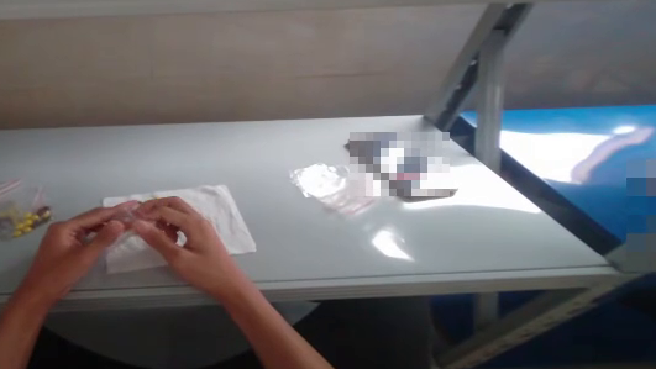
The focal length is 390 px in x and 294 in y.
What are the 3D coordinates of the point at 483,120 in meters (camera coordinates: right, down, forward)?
(0.225, -0.138, 0.726)

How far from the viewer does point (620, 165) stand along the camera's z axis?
771 mm

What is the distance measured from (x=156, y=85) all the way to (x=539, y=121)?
0.784 meters

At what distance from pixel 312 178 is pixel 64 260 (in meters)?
0.366

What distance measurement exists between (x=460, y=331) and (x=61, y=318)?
26.55 inches

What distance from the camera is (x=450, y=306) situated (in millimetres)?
872

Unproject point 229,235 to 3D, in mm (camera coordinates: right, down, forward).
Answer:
(-119, 85, 492)

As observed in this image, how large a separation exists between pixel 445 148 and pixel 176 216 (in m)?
0.490

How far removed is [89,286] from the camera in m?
0.410

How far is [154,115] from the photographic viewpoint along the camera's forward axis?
0.913 m

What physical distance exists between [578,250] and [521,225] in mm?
55

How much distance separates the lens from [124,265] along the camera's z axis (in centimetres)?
42.2

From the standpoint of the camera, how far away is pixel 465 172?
70.1 centimetres

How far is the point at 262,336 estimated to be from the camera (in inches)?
15.06

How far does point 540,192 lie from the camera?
690 mm

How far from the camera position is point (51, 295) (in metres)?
0.338

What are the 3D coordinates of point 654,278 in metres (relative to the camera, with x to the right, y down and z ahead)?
(0.325, 0.122, 0.613)
